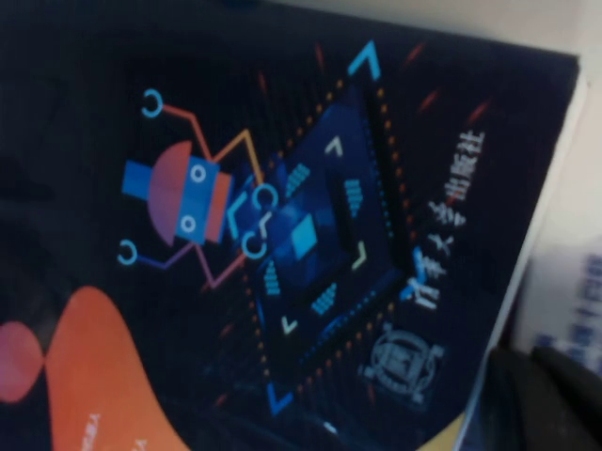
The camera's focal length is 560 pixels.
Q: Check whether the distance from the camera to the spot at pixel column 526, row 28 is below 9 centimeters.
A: No
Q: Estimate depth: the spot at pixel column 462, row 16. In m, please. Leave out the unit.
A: 0.131
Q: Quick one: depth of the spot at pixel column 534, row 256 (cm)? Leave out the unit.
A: 12.9
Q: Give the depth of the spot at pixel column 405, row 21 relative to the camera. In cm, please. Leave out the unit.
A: 13.7
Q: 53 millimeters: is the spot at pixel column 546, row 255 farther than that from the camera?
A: Yes
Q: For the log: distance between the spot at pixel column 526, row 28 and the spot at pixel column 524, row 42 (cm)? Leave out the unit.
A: 0.3
